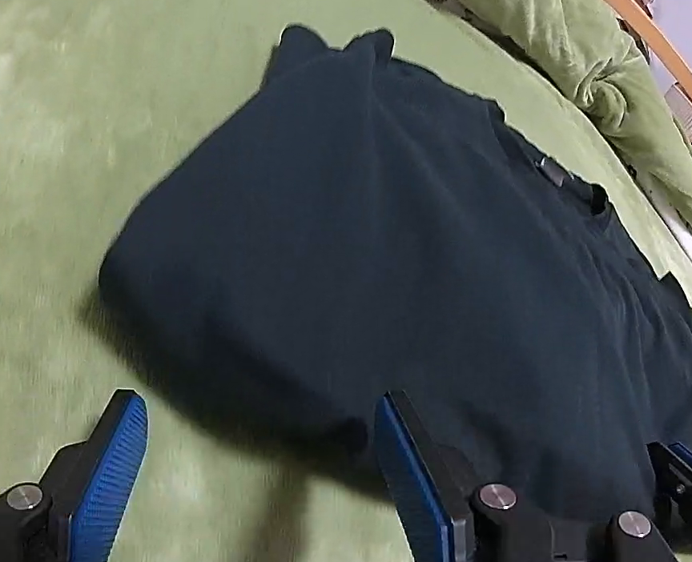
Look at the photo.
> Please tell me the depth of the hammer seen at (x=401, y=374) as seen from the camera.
This photo doesn't show any hammer.
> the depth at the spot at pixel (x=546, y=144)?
The depth is 50.8 cm.
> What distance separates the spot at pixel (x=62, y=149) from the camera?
I'd say 16.2 cm.
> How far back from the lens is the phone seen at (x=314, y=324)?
The camera can't see the phone from here.
